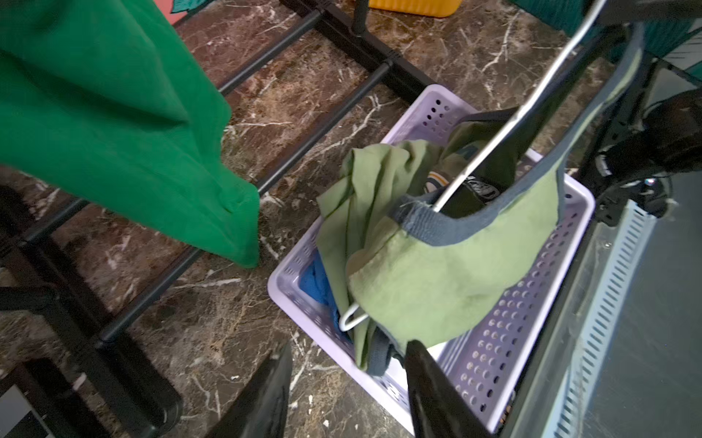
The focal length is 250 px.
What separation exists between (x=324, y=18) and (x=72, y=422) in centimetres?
62.1

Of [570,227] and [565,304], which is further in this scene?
[565,304]

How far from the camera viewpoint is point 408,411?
0.238m

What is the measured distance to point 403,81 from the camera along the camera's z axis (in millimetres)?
418

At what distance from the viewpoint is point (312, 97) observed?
16.69 inches

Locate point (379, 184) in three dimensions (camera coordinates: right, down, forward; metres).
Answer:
(0.039, -0.029, 0.275)

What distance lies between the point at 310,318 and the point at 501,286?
177 mm

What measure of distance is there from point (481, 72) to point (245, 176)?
46.7cm

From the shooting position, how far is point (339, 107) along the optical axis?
38.4 centimetres

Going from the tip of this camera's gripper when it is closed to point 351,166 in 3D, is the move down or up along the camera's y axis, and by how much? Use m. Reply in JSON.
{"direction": "up", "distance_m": 0.096}

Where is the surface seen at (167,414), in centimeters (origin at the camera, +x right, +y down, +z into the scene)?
(-19.3, 20.6, 26.7)

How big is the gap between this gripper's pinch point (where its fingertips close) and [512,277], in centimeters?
15.9

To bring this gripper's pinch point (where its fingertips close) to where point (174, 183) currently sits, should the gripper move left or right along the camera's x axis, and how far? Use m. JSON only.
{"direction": "left", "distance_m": 0.122}

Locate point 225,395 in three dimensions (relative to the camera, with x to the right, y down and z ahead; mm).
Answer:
(-144, 207, 296)

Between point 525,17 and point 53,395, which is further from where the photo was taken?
point 525,17

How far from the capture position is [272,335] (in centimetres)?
31.8

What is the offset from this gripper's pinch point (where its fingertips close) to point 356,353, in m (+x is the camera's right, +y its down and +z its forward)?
(0.011, 0.078, 0.143)

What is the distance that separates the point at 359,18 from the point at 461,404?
0.480 metres

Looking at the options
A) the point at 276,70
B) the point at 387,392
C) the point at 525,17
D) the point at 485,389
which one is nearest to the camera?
the point at 387,392

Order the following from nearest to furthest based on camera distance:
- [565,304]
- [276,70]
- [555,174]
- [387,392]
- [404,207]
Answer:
[404,207] < [555,174] < [387,392] < [565,304] < [276,70]

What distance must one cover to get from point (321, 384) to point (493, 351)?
209 mm

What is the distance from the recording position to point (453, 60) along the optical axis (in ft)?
1.548

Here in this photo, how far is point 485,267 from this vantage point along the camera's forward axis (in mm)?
172

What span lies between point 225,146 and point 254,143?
0.142 feet

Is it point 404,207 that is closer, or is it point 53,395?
point 404,207

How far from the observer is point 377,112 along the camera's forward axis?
425mm

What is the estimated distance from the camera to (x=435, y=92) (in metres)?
0.345
